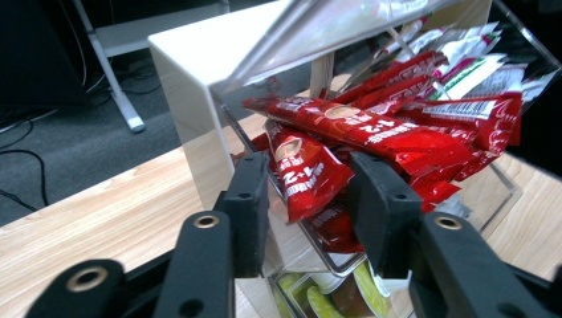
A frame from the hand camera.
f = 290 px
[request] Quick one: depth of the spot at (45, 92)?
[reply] Around 1354mm
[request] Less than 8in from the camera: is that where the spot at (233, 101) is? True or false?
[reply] True
